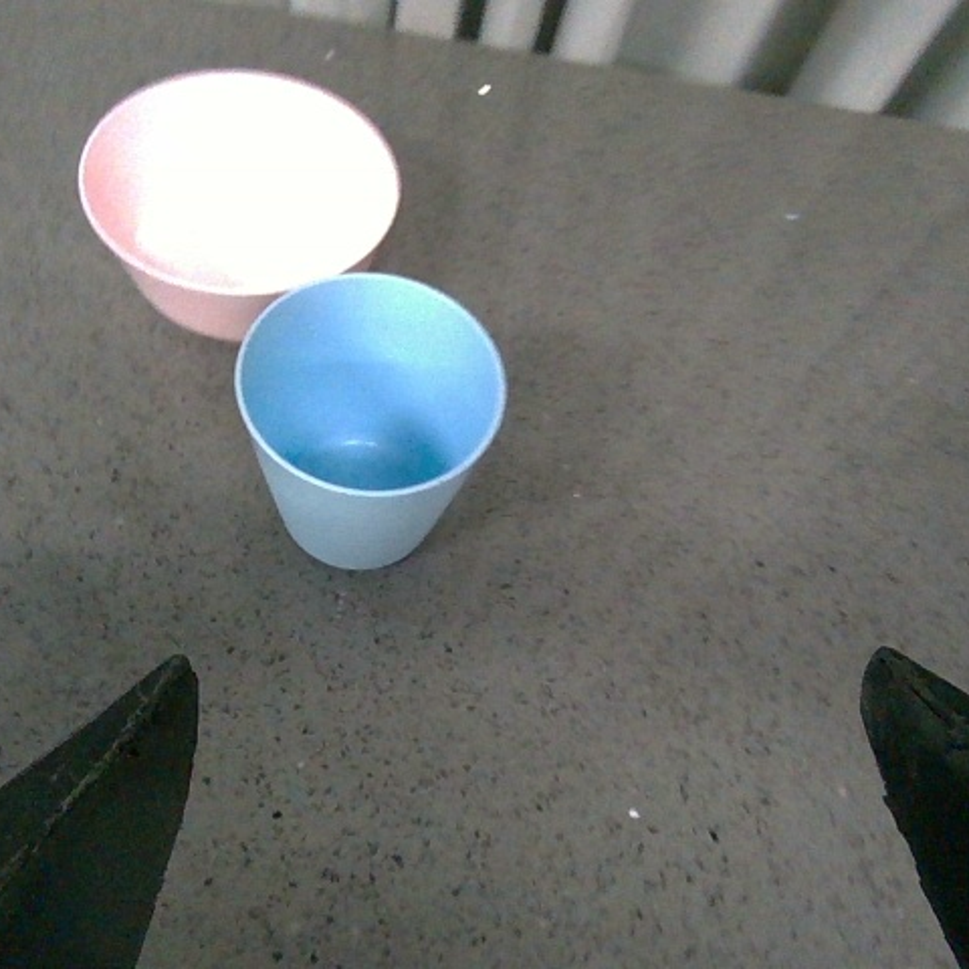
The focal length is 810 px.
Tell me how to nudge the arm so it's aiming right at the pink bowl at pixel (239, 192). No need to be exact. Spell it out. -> Left by eleven centimetres / up by one centimetre
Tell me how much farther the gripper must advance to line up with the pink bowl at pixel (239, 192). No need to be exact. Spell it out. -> Thirty centimetres
